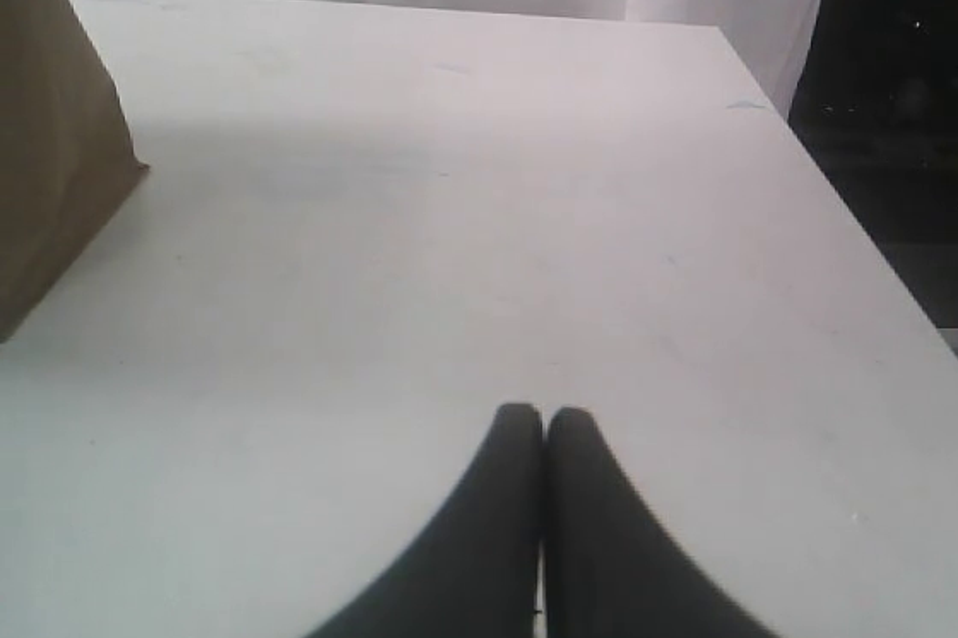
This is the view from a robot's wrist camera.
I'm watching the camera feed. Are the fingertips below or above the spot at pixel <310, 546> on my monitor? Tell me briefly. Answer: The fingertips appear above the spot at pixel <310, 546> in the frame.
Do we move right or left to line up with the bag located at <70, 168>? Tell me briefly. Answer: I'd say left.
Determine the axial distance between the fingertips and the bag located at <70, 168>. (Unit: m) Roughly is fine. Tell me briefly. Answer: About 0.28 m.
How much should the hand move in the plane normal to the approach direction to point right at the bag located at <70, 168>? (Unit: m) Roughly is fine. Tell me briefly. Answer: Move 0.22 m to the left and 0.03 m down.
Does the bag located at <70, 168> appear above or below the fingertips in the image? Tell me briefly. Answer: In the image, the bag located at <70, 168> is above the fingertips.
